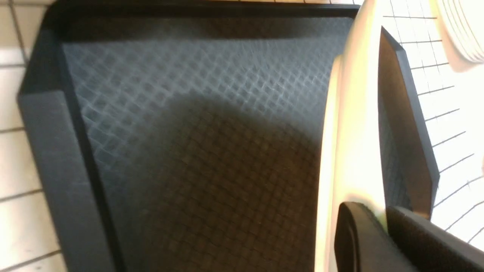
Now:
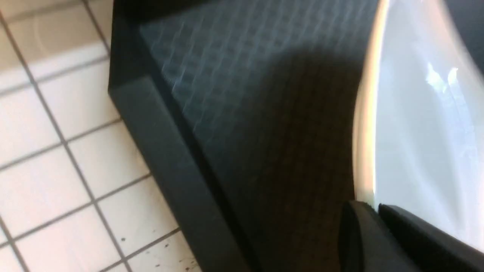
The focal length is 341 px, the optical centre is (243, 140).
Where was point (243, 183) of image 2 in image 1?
[133, 213]
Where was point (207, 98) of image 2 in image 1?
[116, 125]
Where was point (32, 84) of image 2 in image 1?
out of view
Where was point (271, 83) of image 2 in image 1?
[179, 125]
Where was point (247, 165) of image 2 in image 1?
[142, 196]
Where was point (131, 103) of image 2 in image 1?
[37, 113]
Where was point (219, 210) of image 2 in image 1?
[105, 235]
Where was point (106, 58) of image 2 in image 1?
[21, 65]
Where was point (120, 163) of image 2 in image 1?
[6, 172]
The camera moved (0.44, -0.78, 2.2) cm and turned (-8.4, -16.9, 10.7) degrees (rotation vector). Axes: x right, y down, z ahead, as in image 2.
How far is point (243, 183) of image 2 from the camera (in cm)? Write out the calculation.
In image 1: (133, 213)
Lens distortion: small
Corrected for the turn = (133, 213) rotated by (8.4, 16.9, -10.7) degrees = (248, 169)
Disparity in y = 169 − 183 = -14 px
Pixels from centre = 169 − 140 = 29 px
Depth = (focal length × move down − pixels from centre × move ahead) / disparity = (341 × (-0.78) − 29 × 2.2) / (-14) = (-265.98 − 63.8) / (-14) = -329.78 / (-14) = 23.6 cm
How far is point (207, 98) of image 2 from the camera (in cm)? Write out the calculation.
In image 1: (116, 125)
Lens distortion: small
Corrected for the turn = (116, 125) rotated by (8.4, 16.9, -10.7) degrees = (216, 90)
Disparity in x = 216 − 207 = 9 px, too small to triangulate
Depth ≈ 22.8 cm
